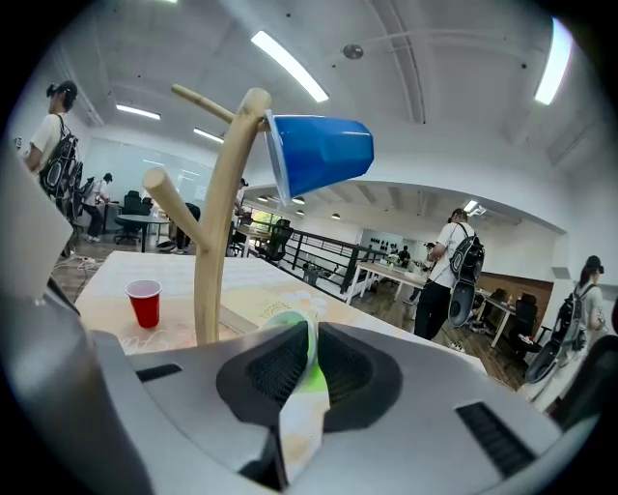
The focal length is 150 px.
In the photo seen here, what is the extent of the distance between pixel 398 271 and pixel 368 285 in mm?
1022

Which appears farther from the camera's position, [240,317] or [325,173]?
[240,317]

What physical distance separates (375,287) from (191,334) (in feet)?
12.125

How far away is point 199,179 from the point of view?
3.911m

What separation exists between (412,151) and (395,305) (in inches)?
117.02

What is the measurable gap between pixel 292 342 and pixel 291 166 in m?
0.107

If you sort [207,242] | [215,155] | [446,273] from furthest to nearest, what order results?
[215,155] > [446,273] > [207,242]

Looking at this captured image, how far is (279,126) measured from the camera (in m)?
0.069

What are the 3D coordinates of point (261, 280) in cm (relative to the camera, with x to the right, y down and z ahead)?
(-21.6, 12.9, 59.4)

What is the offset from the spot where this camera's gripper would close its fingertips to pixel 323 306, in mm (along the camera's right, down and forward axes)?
(50, 154, 408)

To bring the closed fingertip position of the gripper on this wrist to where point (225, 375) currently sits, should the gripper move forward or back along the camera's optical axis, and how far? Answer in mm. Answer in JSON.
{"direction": "back", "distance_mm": 66}

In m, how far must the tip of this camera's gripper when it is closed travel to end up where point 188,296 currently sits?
0.405

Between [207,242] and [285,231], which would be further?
[285,231]

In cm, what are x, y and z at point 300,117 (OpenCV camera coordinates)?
(-0.7, -8.7, 7.6)

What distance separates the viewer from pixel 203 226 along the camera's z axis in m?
0.084

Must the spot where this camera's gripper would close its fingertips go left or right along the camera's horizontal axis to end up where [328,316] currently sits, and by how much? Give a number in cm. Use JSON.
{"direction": "right", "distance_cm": 6.1}

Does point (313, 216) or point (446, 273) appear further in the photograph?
point (313, 216)

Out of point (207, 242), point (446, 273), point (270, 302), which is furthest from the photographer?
point (446, 273)

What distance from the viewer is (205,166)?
390.3 centimetres

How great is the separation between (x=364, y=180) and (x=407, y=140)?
43.23 inches

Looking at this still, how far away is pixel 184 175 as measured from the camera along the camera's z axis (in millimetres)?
3494

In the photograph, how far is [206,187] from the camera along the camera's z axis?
13.689 feet

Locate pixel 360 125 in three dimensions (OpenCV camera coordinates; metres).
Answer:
(0.038, -0.099, 0.092)

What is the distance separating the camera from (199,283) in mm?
89

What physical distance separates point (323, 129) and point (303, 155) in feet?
0.085

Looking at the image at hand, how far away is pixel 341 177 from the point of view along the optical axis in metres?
0.104

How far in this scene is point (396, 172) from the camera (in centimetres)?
213.6
